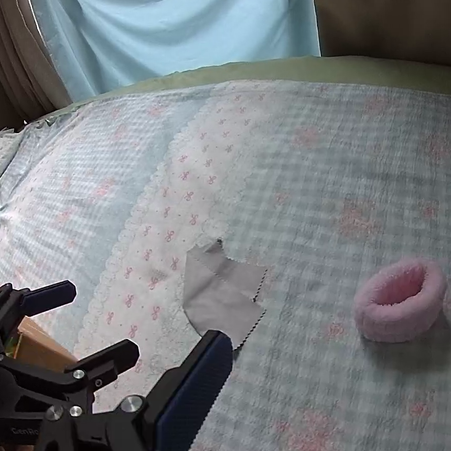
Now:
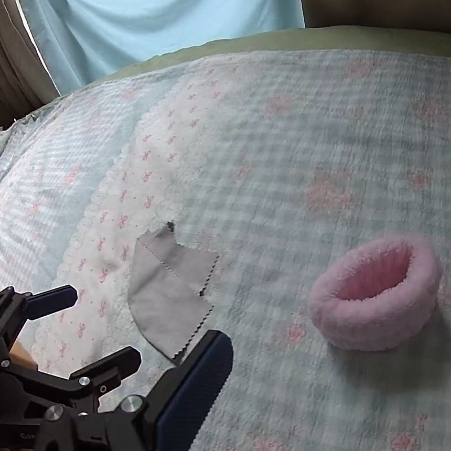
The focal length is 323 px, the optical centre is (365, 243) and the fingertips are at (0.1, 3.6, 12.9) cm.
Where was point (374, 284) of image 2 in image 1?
[399, 293]
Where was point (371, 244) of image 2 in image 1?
[396, 265]
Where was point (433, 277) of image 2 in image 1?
[441, 288]
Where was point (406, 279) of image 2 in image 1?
[422, 290]
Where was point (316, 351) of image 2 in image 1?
[352, 343]
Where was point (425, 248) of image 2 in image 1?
[436, 268]
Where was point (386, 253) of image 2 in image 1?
[408, 271]
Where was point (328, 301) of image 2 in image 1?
[368, 305]
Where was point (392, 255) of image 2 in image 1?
[412, 273]
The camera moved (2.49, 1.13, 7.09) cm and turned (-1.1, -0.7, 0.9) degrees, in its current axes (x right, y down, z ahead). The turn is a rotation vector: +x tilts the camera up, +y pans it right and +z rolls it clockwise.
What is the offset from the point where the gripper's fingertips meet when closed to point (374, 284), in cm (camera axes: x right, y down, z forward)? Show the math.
In image 1: (399, 293)
Lens distortion: small
With the camera's turn undone = (399, 293) rotated by (1.1, 0.7, -0.9) degrees = (404, 286)
Parallax in x = 404 - 374 = 30 px
Pixels from centre = 404 - 365 = 39 px
Depth = (focal length × move right - pixels from centre × move ahead) / parallax = (323 × 2.49 - 39 × 7.09) / 30 = (804.27 - 276.51) / 30 = 527.76 / 30 = 17.6 cm
Right of the camera = (x - centre x) × depth / focal length = (374 - 365) × 17.6 / 323 = 0.5 cm
Down from the camera = (y - centre y) × depth / focal length = (284 - 243) × 17.6 / 323 = 2.2 cm
Offset = (right, down, depth) - fingertips = (0.5, 2.2, 17.6) - (0.1, 3.6, 12.9) = (0.4, -1.4, 4.7) cm
If I closed now, would that point be between the fingertips? no
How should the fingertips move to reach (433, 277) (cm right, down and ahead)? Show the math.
In image 1: (441, 288)
Lens distortion: small
With the camera's turn undone = (441, 288) rotated by (1.1, 0.7, -0.9) degrees = (446, 281)
Parallax in x = 446 - 433 = 13 px
Pixels from centre = 446 - 365 = 81 px
Depth = (focal length × move right - pixels from centre × move ahead) / parallax = (323 × 2.49 - 81 × 7.09) / 13 = (804.27 - 574.29) / 13 = 229.98 / 13 = 17.7 cm
Right of the camera = (x - centre x) × depth / focal length = (433 - 365) × 17.7 / 323 = 3.7 cm
Down from the camera = (y - centre y) × depth / focal length = (277 - 243) × 17.7 / 323 = 1.9 cm
Offset = (right, down, depth) - fingertips = (3.7, 1.9, 17.7) - (0.1, 3.6, 12.9) = (3.6, -1.7, 4.8) cm
If I closed now, would that point be between the fingertips? no
